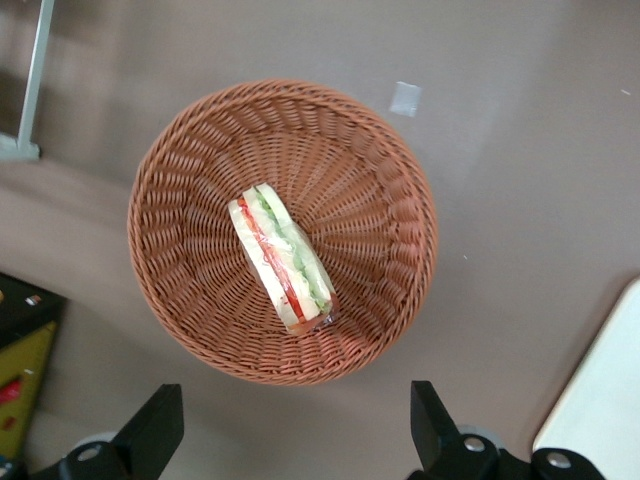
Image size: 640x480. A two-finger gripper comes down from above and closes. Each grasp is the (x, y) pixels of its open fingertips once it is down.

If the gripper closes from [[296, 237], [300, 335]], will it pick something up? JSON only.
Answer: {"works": false, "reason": "slips"}

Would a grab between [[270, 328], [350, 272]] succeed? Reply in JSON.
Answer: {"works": true}

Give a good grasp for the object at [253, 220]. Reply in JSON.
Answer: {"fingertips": [[252, 303], [341, 260]]}

